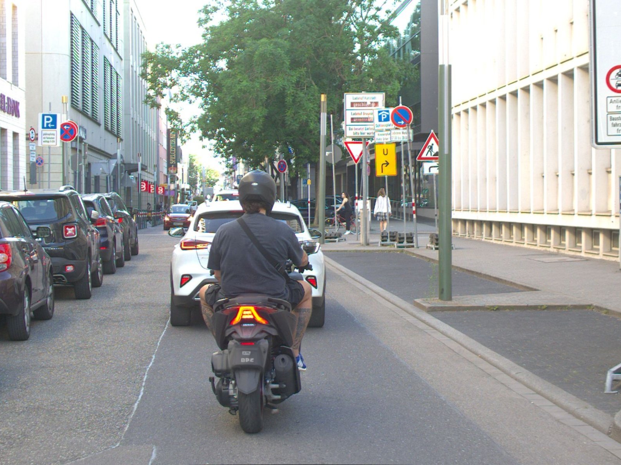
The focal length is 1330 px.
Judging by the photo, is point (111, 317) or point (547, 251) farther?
point (547, 251)

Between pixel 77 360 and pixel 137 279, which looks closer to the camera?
pixel 77 360

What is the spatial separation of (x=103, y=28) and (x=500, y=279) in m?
47.9

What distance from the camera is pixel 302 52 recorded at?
60.6 metres

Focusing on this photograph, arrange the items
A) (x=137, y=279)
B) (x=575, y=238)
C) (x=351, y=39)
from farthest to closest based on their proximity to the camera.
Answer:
(x=351, y=39)
(x=575, y=238)
(x=137, y=279)

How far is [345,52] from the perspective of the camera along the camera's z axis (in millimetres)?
64328

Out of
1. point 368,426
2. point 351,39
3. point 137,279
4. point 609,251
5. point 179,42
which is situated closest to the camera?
point 368,426

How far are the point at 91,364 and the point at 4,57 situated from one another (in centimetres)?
2758

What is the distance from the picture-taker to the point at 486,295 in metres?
20.2

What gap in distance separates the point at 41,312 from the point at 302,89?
40.9 m

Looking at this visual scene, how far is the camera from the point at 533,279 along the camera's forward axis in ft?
72.3

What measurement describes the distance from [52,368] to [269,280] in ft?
12.7

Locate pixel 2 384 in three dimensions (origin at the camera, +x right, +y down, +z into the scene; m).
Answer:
(-2.56, 1.26, 11.02)

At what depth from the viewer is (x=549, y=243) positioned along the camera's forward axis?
31266mm

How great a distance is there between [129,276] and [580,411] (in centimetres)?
1681

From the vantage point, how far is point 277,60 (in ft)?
179

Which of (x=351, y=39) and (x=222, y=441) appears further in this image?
(x=351, y=39)

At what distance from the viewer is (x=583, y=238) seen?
28.6 metres

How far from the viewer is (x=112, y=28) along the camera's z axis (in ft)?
240

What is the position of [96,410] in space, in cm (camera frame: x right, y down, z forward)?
(-154, 127, 955)

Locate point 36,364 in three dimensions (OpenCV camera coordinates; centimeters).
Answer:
(-254, 122, 1229)

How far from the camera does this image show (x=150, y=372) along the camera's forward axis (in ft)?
38.4

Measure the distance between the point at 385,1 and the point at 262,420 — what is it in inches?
1910
